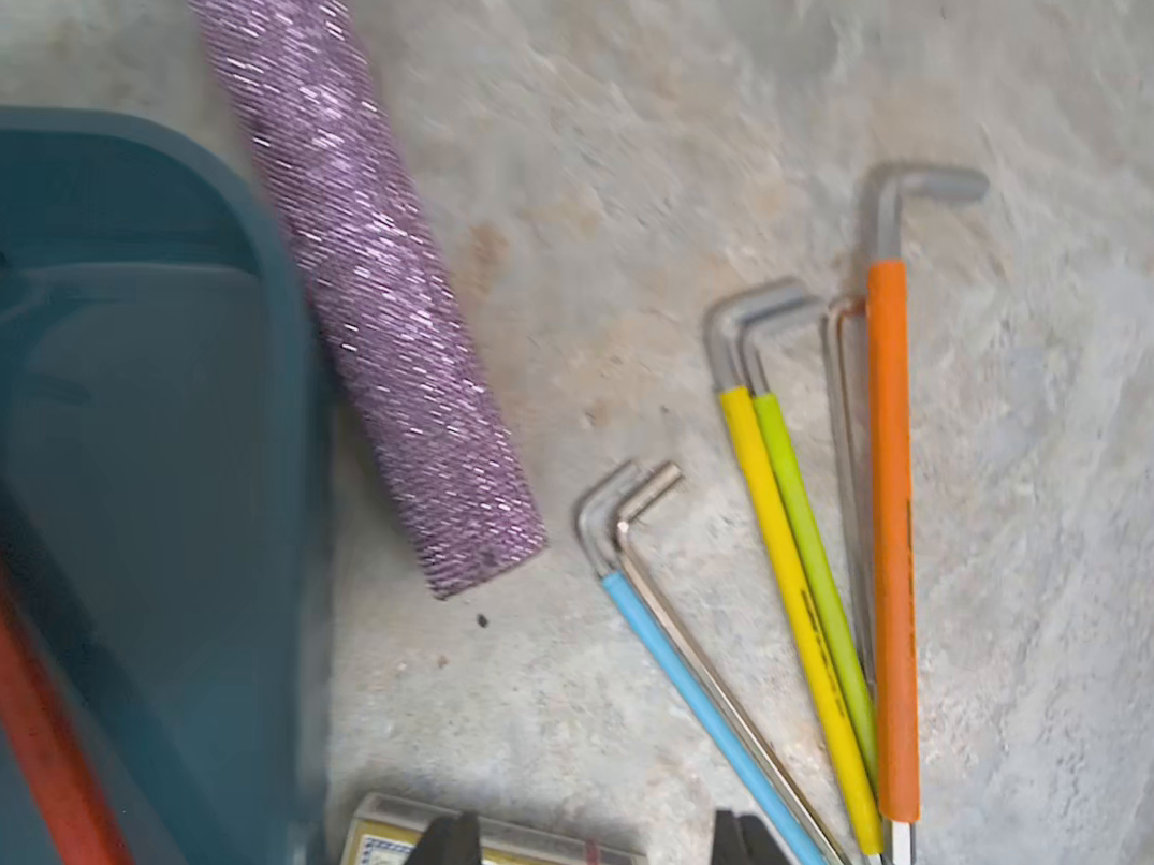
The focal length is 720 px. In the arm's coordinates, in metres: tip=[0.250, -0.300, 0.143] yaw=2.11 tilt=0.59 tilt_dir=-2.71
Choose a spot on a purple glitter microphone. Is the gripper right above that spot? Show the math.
Purple glitter microphone: pixel (359, 257)
Spot straight below the gripper: (580, 646)
Offset right in the image ≈ -0.060 m
Offset up in the image ≈ 0.102 m
Image right, in the arm's axes = (cos(yaw), sin(yaw)) = (cos(2.11), sin(2.11)) = (-0.513, 0.858)
Image up, in the arm's axes = (-sin(yaw), cos(yaw)) = (-0.858, -0.513)
Move = offset right × image right + offset up × image up = -0.060 × (-0.513, 0.858) + 0.102 × (-0.858, -0.513) = (-0.057, -0.104) m
Goal = tip + move = (0.250, -0.300) + (-0.057, -0.104) = (0.193, -0.404) m
Length of the move = √((-0.057)² + (-0.104)²) = 0.119 m
Lined up (within 0.02 m)? 0.119 ≥ 0.02, so no
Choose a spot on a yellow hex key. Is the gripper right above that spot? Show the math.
Yellow hex key: pixel (799, 616)
Spot straight below the gripper: (580, 646)
Offset right in the image ≈ 0.067 m
Offset up in the image ≈ 0.007 m
Image right, in the arm's axes = (cos(yaw), sin(yaw)) = (cos(2.11), sin(2.11)) = (-0.513, 0.858)
Image up, in the arm's axes = (-sin(yaw), cos(yaw)) = (-0.858, -0.513)
Move = offset right × image right + offset up × image up = 0.067 × (-0.513, 0.858) + 0.007 × (-0.858, -0.513) = (-0.040, 0.054) m
Goal = tip + move = (0.250, -0.300) + (-0.040, 0.054) = (0.210, -0.246) m
Length of the move = √((-0.040)² + 0.054²) = 0.067 m
Lined up (within 0.02 m)? 0.067 ≥ 0.02, so no
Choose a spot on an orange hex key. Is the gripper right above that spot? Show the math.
Orange hex key: pixel (890, 536)
Spot straight below the gripper: (580, 646)
Offset right in the image ≈ 0.094 m
Offset up in the image ≈ 0.031 m
Image right, in the arm's axes = (cos(yaw), sin(yaw)) = (cos(2.11), sin(2.11)) = (-0.513, 0.858)
Image up, in the arm's axes = (-sin(yaw), cos(yaw)) = (-0.858, -0.513)
Move = offset right × image right + offset up × image up = 0.094 × (-0.513, 0.858) + 0.031 × (-0.858, -0.513) = (-0.075, 0.065) m
Goal = tip + move = (0.250, -0.300) + (-0.075, 0.065) = (0.175, -0.235) m
Length of the move = √((-0.075)² + 0.065²) = 0.099 m
Lined up (within 0.02 m)? 0.099 ≥ 0.02, so no
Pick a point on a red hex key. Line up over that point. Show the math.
Red hex key: pixel (10, 680)
Spot straight below the gripper: (580, 646)
Offset right in the image ≈ -0.153 m
Offset up in the image ≈ -0.003 m
Image right, in the arm's axes = (cos(yaw), sin(yaw)) = (cos(2.11), sin(2.11)) = (-0.513, 0.858)
Image up, in the arm's axes = (-sin(yaw), cos(yaw)) = (-0.858, -0.513)
Move = offset right × image right + offset up × image up = -0.153 × (-0.513, 0.858) + (-0.003) × (-0.858, -0.513) = (0.081, -0.130) m
Goal = tip + move = (0.250, -0.300) + (0.081, -0.130) = (0.331, -0.430) m
Length of the move = √(0.081² + (-0.130)²) = 0.153 m
Lined up to begin with (within 0.02 m)? 0.153 ≥ 0.02, so no
